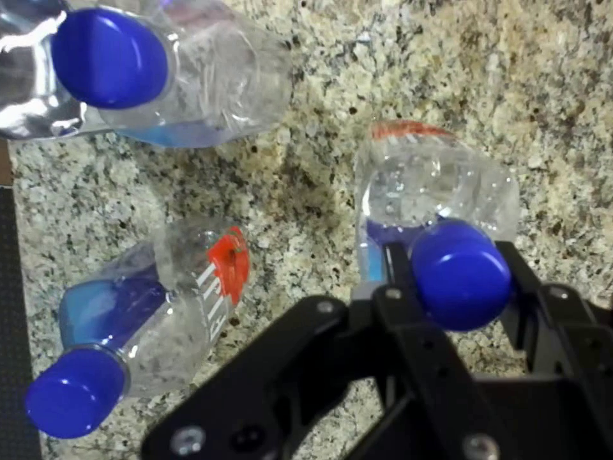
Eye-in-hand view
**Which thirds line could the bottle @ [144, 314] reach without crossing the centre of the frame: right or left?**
Left.

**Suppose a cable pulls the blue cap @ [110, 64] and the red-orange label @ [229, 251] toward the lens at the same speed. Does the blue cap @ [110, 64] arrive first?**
Yes.

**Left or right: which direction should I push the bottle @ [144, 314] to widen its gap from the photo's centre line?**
Left.

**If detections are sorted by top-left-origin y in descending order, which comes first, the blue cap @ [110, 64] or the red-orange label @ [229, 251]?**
The red-orange label.

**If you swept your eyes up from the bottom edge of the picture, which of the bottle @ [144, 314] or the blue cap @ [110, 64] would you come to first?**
The bottle.

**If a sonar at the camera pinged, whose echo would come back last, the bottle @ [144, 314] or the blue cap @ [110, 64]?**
The bottle.

